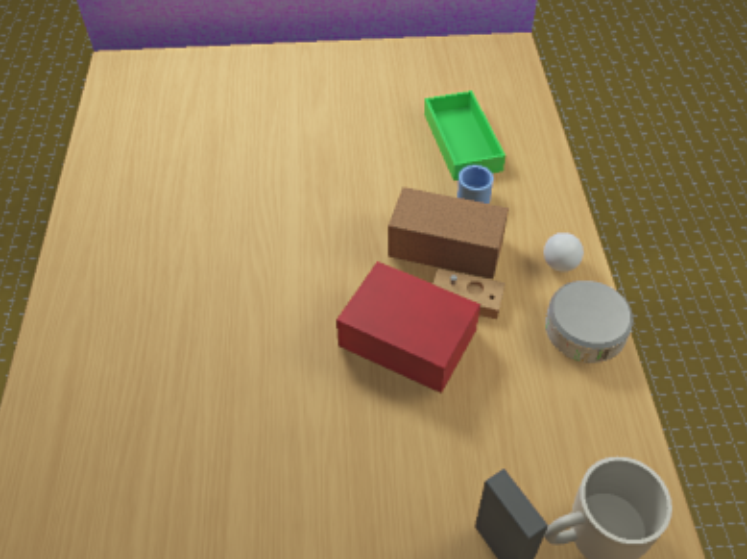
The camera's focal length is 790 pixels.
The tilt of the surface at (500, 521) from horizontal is 90°.
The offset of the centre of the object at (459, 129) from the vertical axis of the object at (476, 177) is 0.10 meters.
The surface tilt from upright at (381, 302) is 90°.
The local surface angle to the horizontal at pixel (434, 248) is 90°.
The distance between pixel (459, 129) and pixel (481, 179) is 0.11 meters.
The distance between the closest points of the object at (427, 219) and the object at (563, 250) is 0.05 meters.
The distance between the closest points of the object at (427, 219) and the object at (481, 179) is 0.03 meters.
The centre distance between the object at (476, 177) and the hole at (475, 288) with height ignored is 0.15 meters.
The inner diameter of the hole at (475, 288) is 0.02 meters.
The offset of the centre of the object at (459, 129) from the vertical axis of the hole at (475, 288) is 0.25 meters.
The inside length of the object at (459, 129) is 0.12 meters.
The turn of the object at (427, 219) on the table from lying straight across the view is 16°.
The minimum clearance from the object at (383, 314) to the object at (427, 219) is 0.05 meters.
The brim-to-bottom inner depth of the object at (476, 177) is 0.03 meters.
